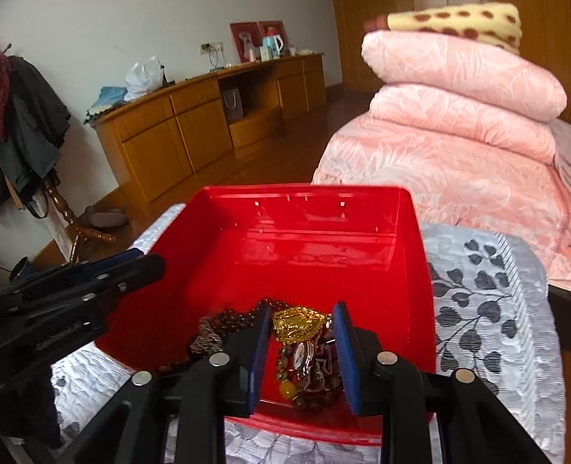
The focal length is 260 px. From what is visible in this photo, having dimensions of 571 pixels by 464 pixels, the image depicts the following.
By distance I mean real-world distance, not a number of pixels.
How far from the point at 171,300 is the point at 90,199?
1772 millimetres

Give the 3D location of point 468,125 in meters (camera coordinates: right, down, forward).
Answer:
(0.516, -0.314, 0.573)

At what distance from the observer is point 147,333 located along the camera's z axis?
22.1cm

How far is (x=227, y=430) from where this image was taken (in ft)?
0.52

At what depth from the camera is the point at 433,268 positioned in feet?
0.80

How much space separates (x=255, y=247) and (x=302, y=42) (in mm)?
3314

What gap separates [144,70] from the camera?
119.1cm

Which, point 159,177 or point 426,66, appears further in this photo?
point 159,177

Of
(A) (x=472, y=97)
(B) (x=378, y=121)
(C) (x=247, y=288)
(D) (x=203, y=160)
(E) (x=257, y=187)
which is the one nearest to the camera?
(C) (x=247, y=288)

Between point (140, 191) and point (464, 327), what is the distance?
1.62 metres

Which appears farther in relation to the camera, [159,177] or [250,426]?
[159,177]

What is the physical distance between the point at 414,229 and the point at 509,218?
1.528ft

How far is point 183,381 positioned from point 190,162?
1720 millimetres

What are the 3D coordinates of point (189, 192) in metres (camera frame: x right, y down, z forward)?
(-0.577, -0.239, 1.501)

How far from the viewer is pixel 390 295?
0.765ft

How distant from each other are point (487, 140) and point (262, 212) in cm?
69.9

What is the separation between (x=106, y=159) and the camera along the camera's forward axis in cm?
149.2

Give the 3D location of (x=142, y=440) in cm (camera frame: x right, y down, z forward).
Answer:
(-3.7, 5.1, 4.2)

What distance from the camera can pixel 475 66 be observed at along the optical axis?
458 millimetres

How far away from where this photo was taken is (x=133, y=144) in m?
1.25

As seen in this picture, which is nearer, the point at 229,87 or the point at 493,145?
the point at 493,145

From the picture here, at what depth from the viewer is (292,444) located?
0.474ft

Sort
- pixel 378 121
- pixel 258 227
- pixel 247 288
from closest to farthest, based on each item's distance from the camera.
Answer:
pixel 247 288 → pixel 258 227 → pixel 378 121
